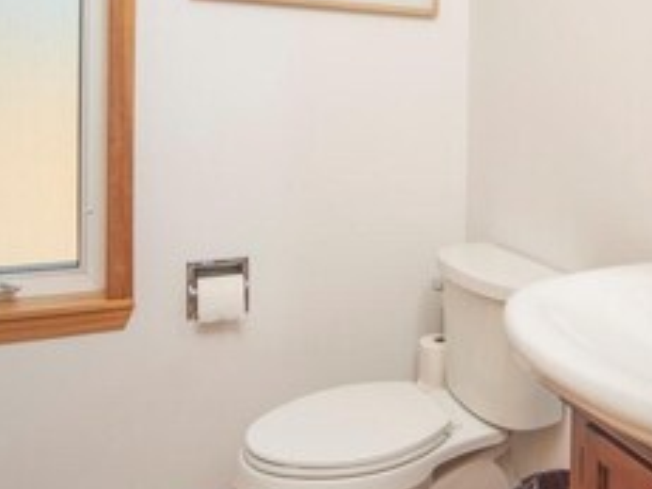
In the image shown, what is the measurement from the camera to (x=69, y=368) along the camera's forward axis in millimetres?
1860

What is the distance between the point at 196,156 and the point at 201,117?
4.2 inches

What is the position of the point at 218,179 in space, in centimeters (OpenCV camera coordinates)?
(-26, -20, 183)

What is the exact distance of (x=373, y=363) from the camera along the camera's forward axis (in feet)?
6.64

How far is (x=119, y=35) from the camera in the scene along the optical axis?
1672 millimetres

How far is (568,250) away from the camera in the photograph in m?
1.45

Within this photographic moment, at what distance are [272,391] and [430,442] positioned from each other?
2.07ft

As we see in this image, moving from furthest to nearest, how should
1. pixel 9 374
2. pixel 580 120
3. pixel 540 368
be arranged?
1. pixel 9 374
2. pixel 580 120
3. pixel 540 368

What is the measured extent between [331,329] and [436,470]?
578 mm

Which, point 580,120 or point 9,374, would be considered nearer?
point 580,120

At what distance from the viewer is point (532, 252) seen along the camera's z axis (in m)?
1.61

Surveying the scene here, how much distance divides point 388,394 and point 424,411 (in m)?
0.13

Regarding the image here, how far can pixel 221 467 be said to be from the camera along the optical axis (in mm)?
1980

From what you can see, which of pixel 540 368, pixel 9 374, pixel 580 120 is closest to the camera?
pixel 540 368

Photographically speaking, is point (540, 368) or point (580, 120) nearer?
point (540, 368)

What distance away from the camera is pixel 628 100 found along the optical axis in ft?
3.92

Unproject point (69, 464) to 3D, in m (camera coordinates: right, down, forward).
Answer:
(-0.58, 0.51, 1.91)

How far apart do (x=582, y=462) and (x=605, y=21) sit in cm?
90

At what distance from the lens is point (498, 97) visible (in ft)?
5.60

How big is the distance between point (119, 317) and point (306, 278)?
47 centimetres

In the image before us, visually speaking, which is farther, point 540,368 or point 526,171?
point 526,171

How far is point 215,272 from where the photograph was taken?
1.86 meters

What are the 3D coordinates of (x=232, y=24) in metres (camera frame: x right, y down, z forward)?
(-0.23, -0.62, 1.74)
